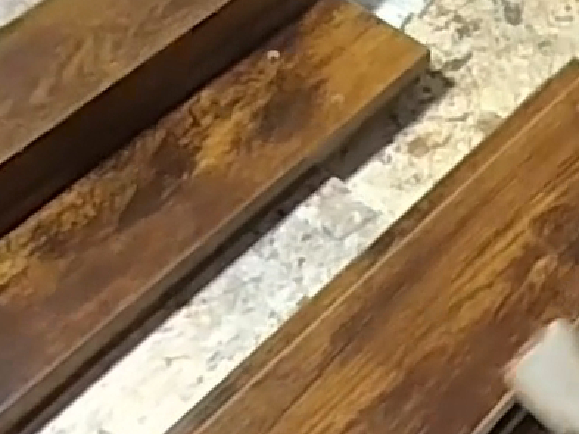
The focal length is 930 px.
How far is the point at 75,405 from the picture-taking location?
1.648 ft

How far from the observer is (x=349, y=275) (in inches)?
17.03

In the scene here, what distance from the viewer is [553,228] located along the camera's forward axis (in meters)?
0.419

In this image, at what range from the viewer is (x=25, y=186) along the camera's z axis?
20.74 inches

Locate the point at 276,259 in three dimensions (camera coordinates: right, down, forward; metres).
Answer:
(-0.007, 0.025, 0.539)

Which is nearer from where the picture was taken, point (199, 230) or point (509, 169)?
point (509, 169)

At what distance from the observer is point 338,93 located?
21.89 inches

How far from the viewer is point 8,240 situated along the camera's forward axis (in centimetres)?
52.5

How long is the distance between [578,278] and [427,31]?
0.290 meters

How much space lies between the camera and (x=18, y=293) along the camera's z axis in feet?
1.666

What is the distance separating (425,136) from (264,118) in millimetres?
108

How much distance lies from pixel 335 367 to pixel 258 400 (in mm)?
35

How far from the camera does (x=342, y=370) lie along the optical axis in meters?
0.394

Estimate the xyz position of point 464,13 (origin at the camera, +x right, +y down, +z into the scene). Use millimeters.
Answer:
(124, -143, 652)

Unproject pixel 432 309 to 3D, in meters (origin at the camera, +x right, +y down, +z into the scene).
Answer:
(0.063, 0.041, 0.403)

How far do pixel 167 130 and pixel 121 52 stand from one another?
54 millimetres

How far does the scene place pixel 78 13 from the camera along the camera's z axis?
0.554 metres

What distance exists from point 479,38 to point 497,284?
28.1 centimetres

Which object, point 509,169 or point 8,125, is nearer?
point 509,169

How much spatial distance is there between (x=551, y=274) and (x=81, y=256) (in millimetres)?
254
